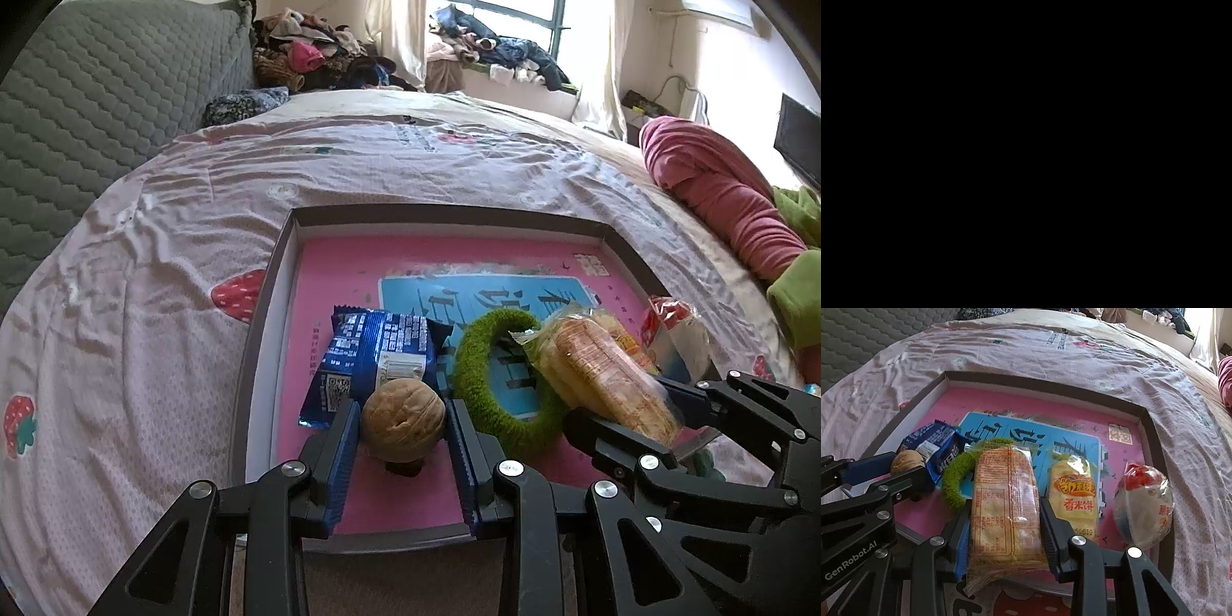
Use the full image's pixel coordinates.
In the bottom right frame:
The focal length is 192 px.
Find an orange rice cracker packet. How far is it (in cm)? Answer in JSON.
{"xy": [1006, 512], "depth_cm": 9.8}
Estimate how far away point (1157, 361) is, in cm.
42.6
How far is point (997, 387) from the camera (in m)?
0.262
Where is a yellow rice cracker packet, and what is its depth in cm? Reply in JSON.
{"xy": [1073, 490], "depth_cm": 13.6}
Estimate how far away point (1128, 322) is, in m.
1.542
